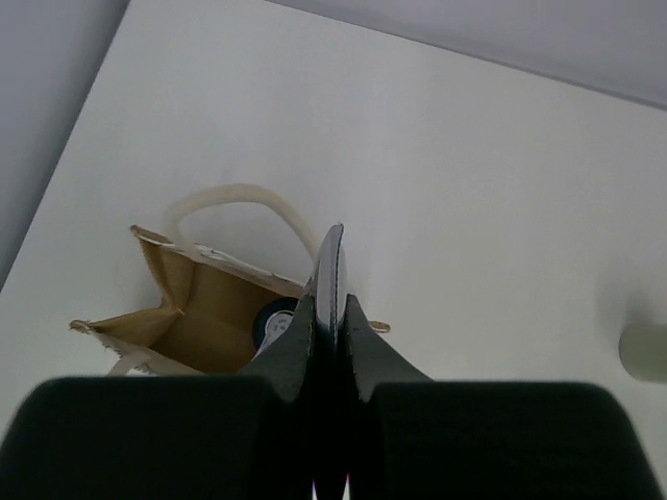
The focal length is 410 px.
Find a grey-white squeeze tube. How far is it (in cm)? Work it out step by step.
Position in the image: (642, 346)
Opposite edges: (643, 324), (643, 379)
Size in the image = 379 − 324 = 55 px
Physical size ≈ 6.8 cm
Depth = focal length × physical size / size in the image = 410 × 6.8 / 55 = 50.7 cm
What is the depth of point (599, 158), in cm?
56.5
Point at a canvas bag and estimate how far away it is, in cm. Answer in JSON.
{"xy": [198, 333], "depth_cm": 44.1}
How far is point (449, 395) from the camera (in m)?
0.033
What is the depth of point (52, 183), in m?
0.477
